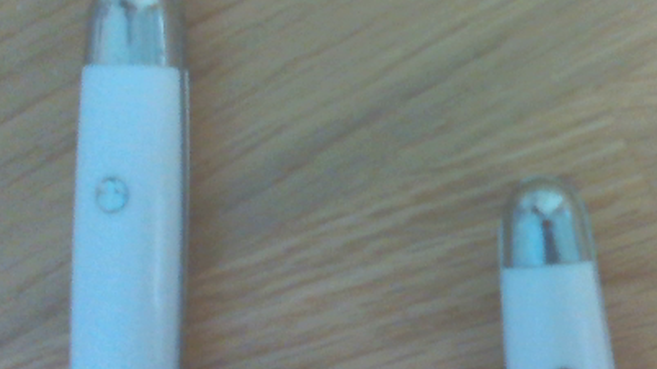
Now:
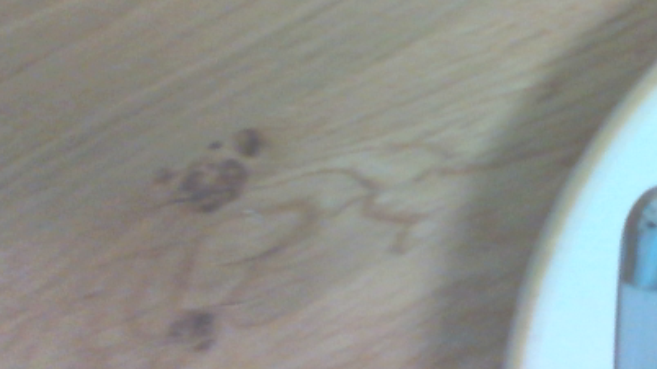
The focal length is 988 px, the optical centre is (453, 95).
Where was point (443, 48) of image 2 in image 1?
out of view
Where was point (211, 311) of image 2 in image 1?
out of view
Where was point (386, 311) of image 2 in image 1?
out of view
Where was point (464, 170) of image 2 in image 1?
out of view
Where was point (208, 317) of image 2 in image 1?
out of view
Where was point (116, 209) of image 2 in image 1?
out of view
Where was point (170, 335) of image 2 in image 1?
out of view
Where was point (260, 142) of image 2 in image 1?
out of view
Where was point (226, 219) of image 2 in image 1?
out of view
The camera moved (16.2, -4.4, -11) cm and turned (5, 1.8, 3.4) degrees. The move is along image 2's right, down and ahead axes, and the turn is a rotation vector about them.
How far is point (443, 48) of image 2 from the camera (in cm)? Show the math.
Match in image 1: out of view, so can't triangulate
Estimated depth ~ 26.6 cm
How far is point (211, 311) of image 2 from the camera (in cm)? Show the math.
Match in image 1: out of view, so can't triangulate
Estimated depth ~ 26.1 cm
